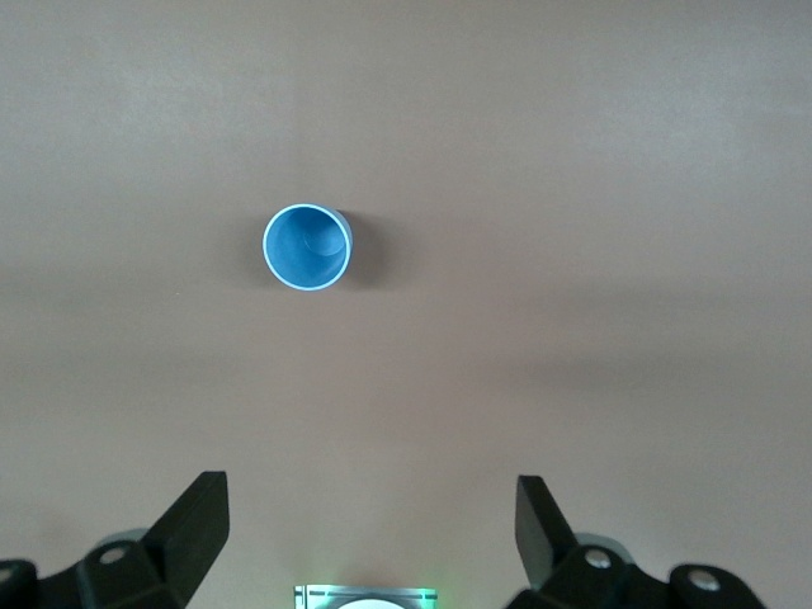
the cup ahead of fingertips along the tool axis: 15.5 inches
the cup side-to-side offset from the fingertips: Left: 3.8 inches
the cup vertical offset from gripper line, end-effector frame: Up: 3.6 inches
